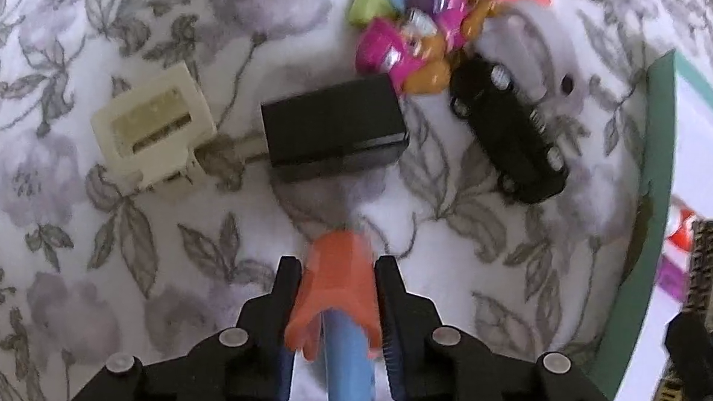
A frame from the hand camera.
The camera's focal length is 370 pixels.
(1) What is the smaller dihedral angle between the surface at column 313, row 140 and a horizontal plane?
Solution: about 4°
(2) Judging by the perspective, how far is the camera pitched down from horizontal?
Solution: about 81°
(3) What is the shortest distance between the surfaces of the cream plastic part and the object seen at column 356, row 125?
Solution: about 0.024 m
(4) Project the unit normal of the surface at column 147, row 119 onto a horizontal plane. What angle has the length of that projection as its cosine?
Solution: about 19°
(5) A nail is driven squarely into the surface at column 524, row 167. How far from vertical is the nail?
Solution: about 77°
